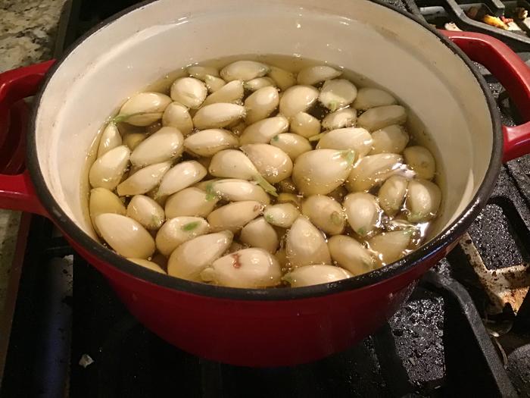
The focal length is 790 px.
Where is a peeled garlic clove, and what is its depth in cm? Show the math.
Pixel: (244, 270)
Endpoints: (201, 273), (279, 267)
Apparent size = √((279 − 201)² + (273 − 267)²) = 78 px
Physical size ≈ 3.2 cm
Depth = focal length × physical size / apparent size = 790 × 3.2 / 78 = 32.4 cm
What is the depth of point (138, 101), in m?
0.412
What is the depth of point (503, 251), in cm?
41.7
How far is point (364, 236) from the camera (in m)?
0.358
